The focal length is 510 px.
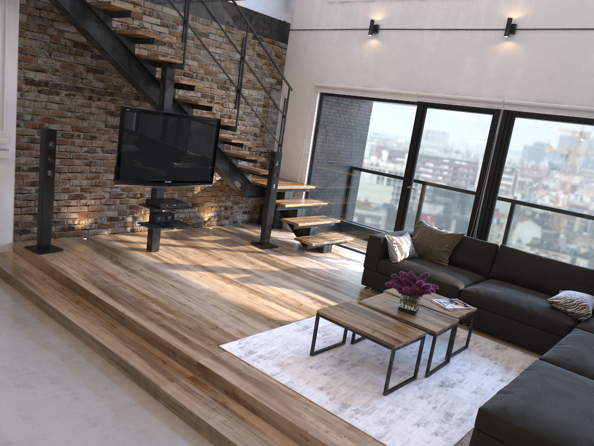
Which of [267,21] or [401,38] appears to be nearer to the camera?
[401,38]

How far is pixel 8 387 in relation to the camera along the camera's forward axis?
315cm

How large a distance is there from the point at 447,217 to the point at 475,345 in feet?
7.11

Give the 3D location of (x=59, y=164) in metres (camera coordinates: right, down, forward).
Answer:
(-2.51, -0.70, 5.44)

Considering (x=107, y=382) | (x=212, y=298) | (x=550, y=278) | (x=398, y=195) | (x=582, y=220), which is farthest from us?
(x=398, y=195)

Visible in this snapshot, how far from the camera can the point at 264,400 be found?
303cm

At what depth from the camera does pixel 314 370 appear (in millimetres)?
3476

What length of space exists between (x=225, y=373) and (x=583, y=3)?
482cm

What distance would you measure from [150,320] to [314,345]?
4.15 ft

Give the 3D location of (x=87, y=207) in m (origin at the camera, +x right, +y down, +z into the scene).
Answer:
(-2.36, -0.27, 5.79)

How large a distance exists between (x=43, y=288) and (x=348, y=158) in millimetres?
4134

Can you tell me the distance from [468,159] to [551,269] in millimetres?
1637

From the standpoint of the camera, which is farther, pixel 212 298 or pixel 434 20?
pixel 434 20

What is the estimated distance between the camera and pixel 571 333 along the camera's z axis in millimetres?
3963

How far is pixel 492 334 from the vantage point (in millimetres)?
4564

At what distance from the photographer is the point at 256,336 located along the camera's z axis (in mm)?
3876

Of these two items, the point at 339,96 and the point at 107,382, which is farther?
the point at 339,96

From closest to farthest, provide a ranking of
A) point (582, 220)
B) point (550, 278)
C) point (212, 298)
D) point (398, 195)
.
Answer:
point (212, 298), point (550, 278), point (582, 220), point (398, 195)

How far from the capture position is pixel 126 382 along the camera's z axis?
3381mm

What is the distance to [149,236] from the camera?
5.61 meters

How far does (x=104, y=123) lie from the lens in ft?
18.7

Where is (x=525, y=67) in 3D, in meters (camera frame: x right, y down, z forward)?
(2.39, -1.71, 5.38)

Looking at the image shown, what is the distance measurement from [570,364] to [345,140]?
439cm
